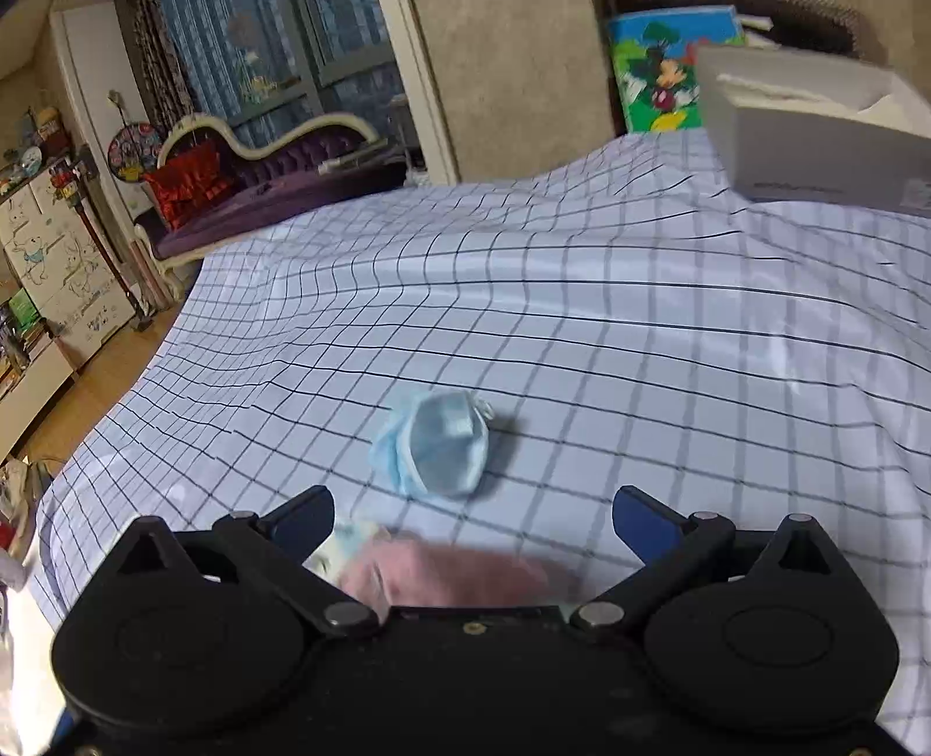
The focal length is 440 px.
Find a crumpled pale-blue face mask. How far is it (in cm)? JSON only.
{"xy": [437, 448], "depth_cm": 26.6}
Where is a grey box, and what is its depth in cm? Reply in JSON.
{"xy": [815, 146], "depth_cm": 28.2}
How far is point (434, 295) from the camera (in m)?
0.47
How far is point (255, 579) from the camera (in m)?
0.06
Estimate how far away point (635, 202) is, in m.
0.41
